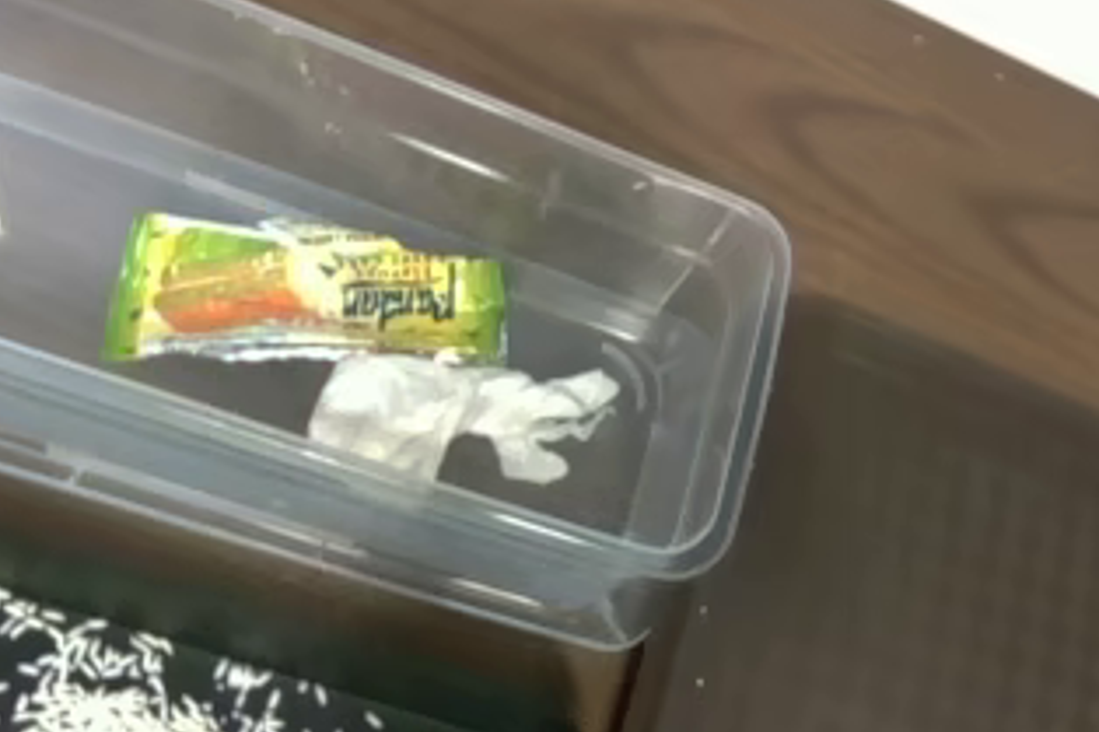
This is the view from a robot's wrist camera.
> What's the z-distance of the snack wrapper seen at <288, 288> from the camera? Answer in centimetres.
about 40.9 cm
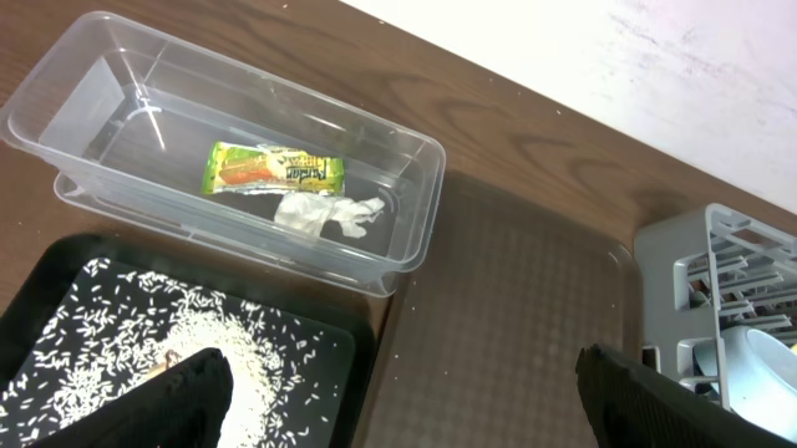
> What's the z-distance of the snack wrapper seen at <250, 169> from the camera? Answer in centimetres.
about 40.2 cm
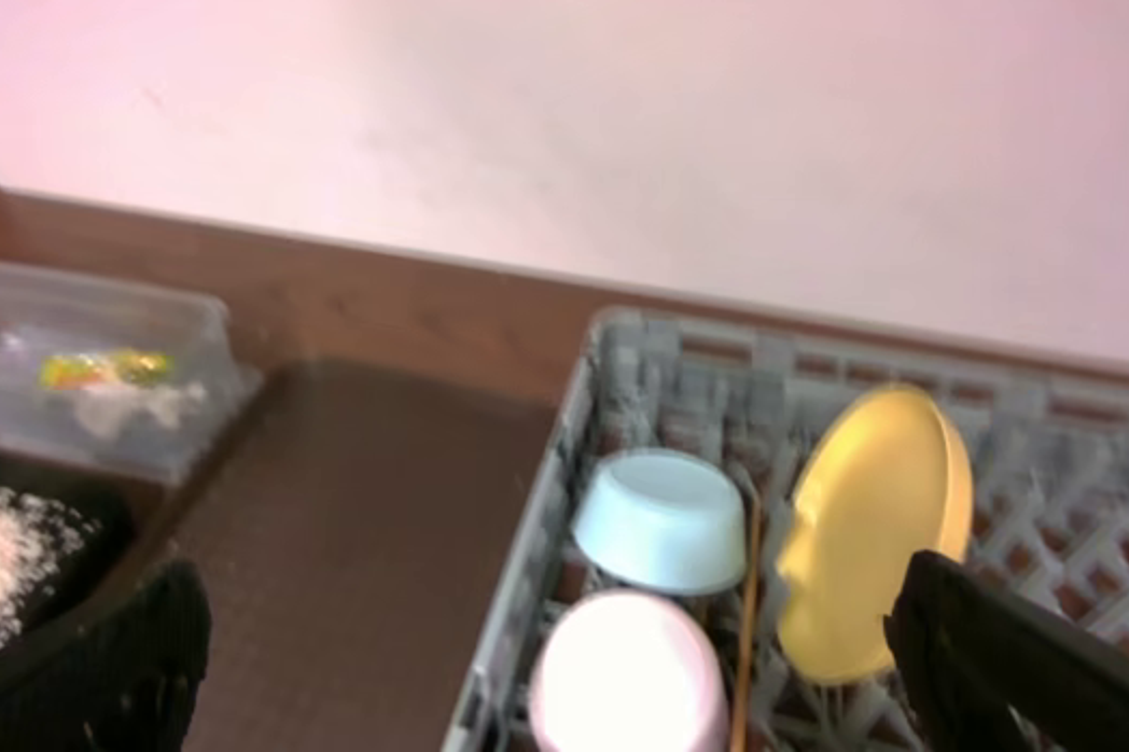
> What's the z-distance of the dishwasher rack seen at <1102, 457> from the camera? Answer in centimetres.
about 53.0 cm
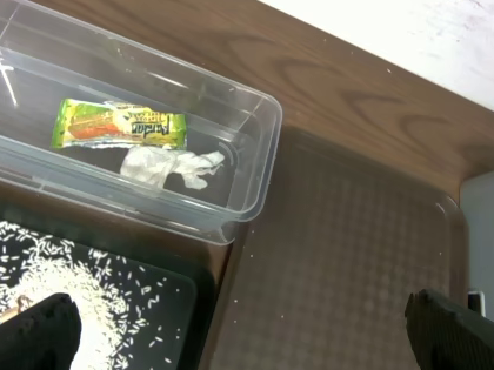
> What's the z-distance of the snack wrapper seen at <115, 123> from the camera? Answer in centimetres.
about 41.1 cm
